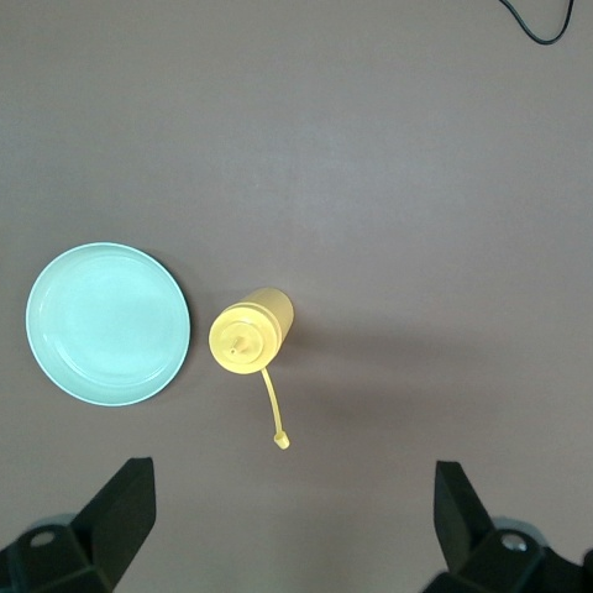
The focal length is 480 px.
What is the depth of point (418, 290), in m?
0.584
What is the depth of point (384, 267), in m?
0.581
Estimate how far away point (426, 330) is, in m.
0.589
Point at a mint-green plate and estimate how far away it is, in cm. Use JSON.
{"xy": [106, 314], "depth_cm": 58.5}
